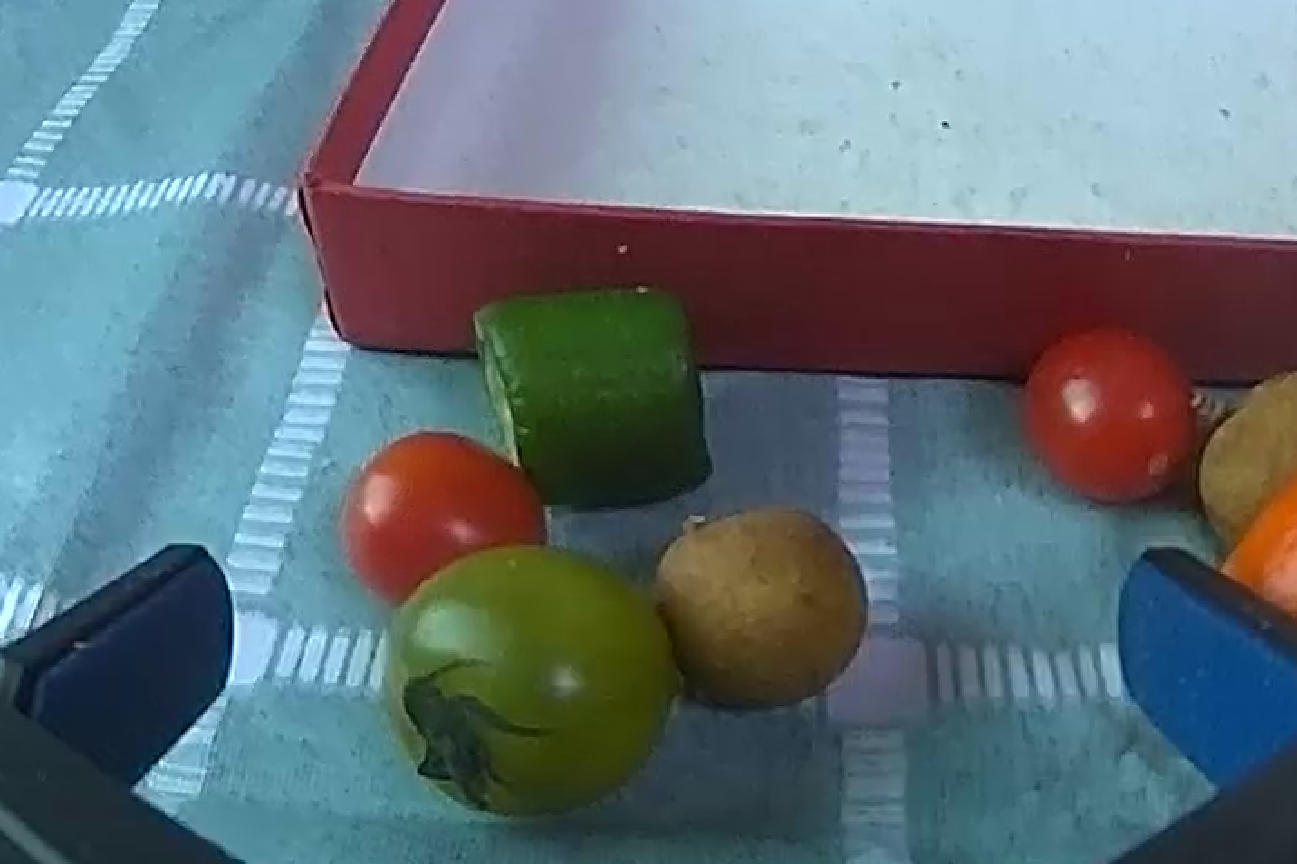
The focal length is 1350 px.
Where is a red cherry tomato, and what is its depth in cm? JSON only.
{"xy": [439, 509], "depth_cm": 17.4}
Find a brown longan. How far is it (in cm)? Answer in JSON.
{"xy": [759, 600], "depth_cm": 15.8}
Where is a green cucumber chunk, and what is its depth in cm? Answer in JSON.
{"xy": [593, 393], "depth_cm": 18.3}
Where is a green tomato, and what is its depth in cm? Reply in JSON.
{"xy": [529, 676], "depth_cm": 14.4}
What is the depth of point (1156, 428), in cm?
18.4
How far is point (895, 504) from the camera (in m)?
0.196
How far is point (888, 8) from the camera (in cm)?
31.3
